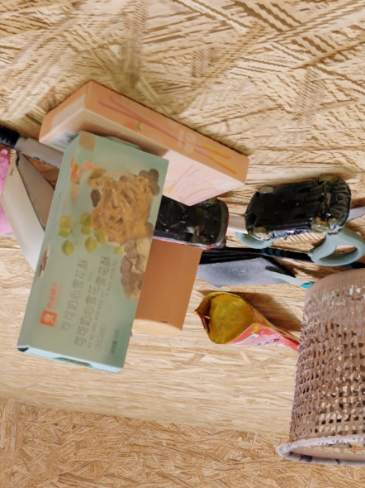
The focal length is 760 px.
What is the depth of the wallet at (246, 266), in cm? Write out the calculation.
Edges: (197, 269), (295, 276)
Physical size ≈ 11.8 cm
Apparent size = sqrt((295 - 197)^2 + (276 - 269)^2) = 98 px
Depth = focal length * physical size / apparent size = 760 * 11.8 / 98 = 91.5 cm
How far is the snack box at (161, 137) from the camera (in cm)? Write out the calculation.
Edges: (57, 106), (241, 186)
Physical size ≈ 16.6 cm
Apparent size = sqrt((241 - 57)^2 + (186 - 106)^2) = 201 px
Depth = focal length * physical size / apparent size = 760 * 16.6 / 201 = 62.8 cm
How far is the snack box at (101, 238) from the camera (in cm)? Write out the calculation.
Edges: (123, 143), (69, 363)
Physical size ≈ 17.5 cm
Apparent size = sqrt((123 - 69)^2 + (363 - 143)^2) = 227 px
Depth = focal length * physical size / apparent size = 760 * 17.5 / 227 = 58.6 cm
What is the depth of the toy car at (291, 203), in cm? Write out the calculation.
Edges: (244, 213), (351, 202)
Physical size ≈ 9.4 cm
Apparent size = sqrt((351 - 244)^2 + (213 - 202)^2) = 108 px
Depth = focal length * physical size / apparent size = 760 * 9.4 / 108 = 66.1 cm
